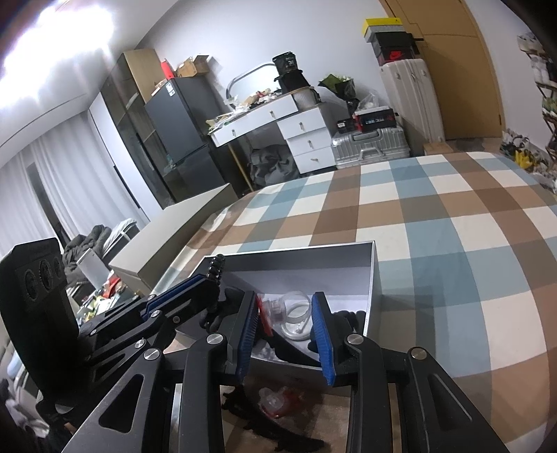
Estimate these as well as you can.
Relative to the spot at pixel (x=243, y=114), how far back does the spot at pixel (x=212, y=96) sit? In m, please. 0.32 metres.
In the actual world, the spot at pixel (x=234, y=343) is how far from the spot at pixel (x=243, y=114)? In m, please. 1.75 metres.
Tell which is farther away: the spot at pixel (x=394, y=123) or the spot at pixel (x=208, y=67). The spot at pixel (x=208, y=67).
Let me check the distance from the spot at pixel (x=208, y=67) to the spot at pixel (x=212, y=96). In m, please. 0.36 metres.
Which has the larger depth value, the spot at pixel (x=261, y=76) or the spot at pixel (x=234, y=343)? The spot at pixel (x=261, y=76).
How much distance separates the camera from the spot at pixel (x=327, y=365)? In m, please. 0.07 metres.
